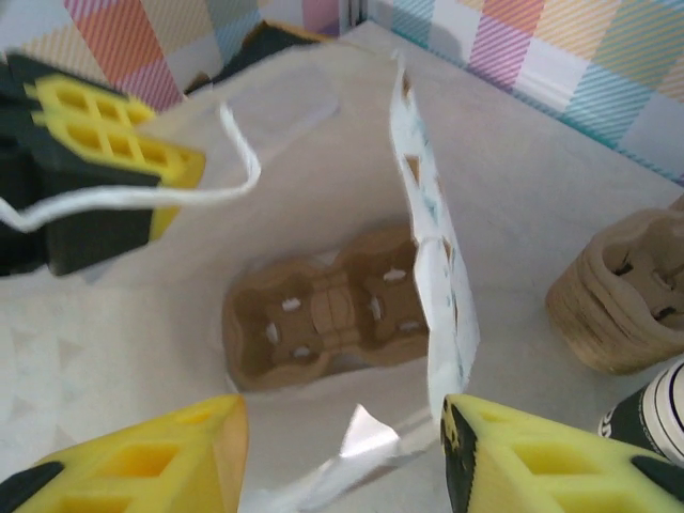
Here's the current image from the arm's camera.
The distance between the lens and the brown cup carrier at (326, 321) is 412 mm.
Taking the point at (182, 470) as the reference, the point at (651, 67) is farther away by 447 mm.
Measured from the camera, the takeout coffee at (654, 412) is 301 mm away.
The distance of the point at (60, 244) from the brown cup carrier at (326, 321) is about 291 mm.
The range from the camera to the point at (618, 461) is 62 mm.
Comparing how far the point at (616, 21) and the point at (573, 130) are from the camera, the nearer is the point at (616, 21).
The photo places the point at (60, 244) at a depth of 142 mm.
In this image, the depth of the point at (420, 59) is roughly 701 mm.
